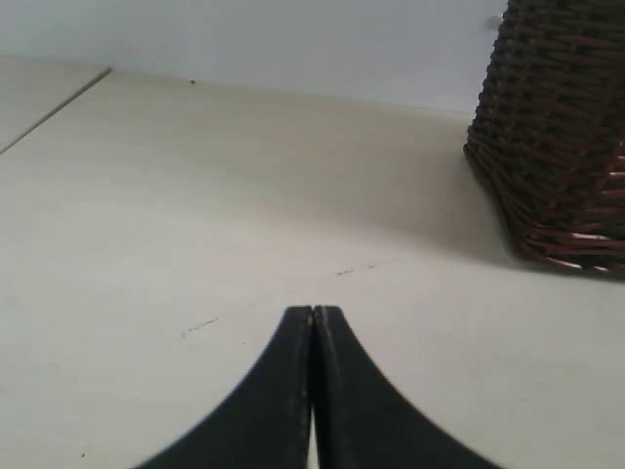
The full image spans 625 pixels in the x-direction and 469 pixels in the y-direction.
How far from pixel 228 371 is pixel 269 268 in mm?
98

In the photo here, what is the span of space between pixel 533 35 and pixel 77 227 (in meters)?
0.42

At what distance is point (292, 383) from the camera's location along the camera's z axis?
3.17 inches

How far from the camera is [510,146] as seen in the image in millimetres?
452

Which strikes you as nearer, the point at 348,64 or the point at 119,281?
the point at 119,281

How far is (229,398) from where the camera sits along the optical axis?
0.07 metres

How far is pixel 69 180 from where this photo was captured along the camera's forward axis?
45.9 cm

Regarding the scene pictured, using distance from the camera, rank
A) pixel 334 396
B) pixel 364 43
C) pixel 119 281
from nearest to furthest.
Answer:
pixel 334 396
pixel 119 281
pixel 364 43

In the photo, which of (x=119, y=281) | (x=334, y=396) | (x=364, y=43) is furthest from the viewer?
(x=364, y=43)

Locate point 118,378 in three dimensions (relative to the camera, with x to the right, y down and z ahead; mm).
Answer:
(-116, 100, 292)

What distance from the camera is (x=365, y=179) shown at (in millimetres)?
504

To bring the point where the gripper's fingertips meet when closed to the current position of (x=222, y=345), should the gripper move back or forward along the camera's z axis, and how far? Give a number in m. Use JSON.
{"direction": "forward", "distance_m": 0.198}

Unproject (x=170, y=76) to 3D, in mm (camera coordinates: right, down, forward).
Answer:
(-198, -192, 682)

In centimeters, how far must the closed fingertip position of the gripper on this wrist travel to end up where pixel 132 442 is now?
19.6

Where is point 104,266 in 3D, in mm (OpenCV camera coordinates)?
(-158, 41, 369)

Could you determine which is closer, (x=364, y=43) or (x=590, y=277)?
(x=590, y=277)

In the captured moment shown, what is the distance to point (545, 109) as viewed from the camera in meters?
0.40

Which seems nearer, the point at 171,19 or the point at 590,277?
the point at 590,277

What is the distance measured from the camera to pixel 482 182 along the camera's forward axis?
1.673 ft

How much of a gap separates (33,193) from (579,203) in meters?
0.46

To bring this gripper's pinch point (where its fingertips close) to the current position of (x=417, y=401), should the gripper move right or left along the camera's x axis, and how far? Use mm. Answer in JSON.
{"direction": "right", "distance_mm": 64}

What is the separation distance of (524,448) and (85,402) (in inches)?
9.94

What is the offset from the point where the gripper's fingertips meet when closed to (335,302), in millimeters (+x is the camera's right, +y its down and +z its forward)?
(17, 35, 238)

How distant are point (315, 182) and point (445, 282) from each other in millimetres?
172

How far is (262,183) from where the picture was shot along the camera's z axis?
0.48 meters

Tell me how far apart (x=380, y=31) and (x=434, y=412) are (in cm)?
47.9

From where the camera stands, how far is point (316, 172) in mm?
507
